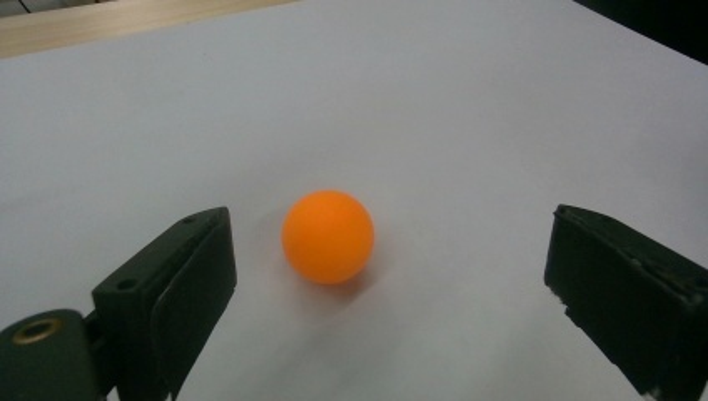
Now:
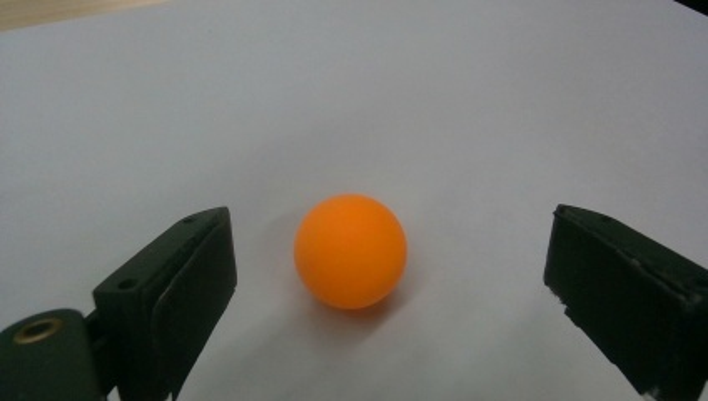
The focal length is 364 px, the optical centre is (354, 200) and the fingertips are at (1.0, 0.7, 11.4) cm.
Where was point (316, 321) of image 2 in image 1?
[300, 297]
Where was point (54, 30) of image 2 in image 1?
[56, 56]
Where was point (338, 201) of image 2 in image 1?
[318, 197]
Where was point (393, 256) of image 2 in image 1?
[364, 243]
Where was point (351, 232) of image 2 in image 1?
[328, 222]
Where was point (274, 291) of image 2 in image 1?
[265, 275]
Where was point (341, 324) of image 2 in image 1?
[320, 297]
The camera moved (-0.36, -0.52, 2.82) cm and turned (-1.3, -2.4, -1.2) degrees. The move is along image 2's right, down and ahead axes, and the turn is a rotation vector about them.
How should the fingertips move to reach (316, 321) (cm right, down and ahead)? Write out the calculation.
Same point in image 1: (300, 297)
Lens distortion: small
Without the rotation = (300, 297) rotated by (1.3, 2.4, 1.2) degrees = (314, 287)
Shift in y = 287 - 321 = -34 px
Pixels from centre = 287 - 200 = 87 px
Depth = (focal length * move down - pixels from centre * move ahead) / shift = (364 * (-0.52) - 87 * 2.82) / (-34) = (-189.28 - 245.34) / (-34) = -434.62 / (-34) = 12.8 cm
Right of the camera = (x - centre x) * depth / focal length = (316 - 354) * 12.8 / 364 = -1.3 cm
Down from the camera = (y - centre y) * depth / focal length = (321 - 200) * 12.8 / 364 = 4.3 cm
Offset = (right, down, depth) - fingertips = (-1.3, 4.3, 12.8) - (1.0, 0.7, 11.4) = (-2.3, 3.6, 1.4) cm
Would the fingertips close on that exact spot? no
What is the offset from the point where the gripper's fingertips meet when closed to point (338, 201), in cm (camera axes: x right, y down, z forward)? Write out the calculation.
Same point in image 1: (318, 197)
Lens distortion: small
Without the rotation = (318, 197) rotated by (1.3, 2.4, 1.2) degrees = (333, 188)
Shift in y = 188 - 201 = -13 px
Pixels from centre = 188 - 200 = -12 px
Depth = (focal length * move down - pixels from centre * move ahead) / shift = (364 * (-0.52) - (-12) * 2.82) / (-13) = (-189.28 - (-33.84)) / (-13) = -155.44 / (-13) = 12.0 cm
Right of the camera = (x - centre x) * depth / focal length = (338 - 354) * 12.0 / 364 = -0.5 cm
Down from the camera = (y - centre y) * depth / focal length = (201 - 200) * 12.0 / 364 = 0.0 cm
Offset = (right, down, depth) - fingertips = (-0.5, 0.0, 12.0) - (1.0, 0.7, 11.4) = (-1.5, -0.7, 0.6) cm
Would the fingertips close on that exact spot? maybe
